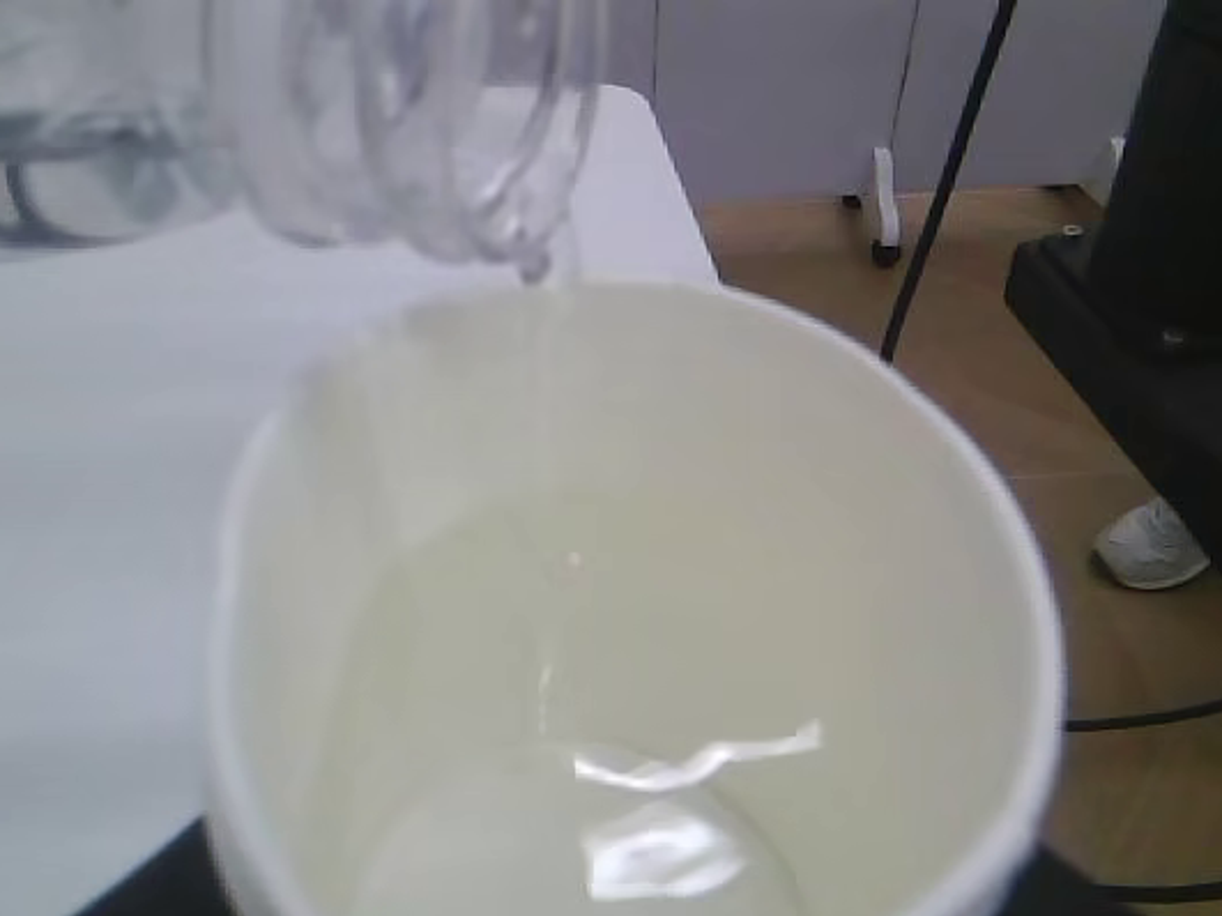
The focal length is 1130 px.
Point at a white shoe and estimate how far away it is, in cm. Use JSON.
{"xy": [1156, 542], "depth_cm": 143.3}
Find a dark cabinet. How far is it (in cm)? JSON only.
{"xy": [1220, 254], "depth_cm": 34.3}
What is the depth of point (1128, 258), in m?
0.369
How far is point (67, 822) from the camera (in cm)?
27.0
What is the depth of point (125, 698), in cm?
29.9
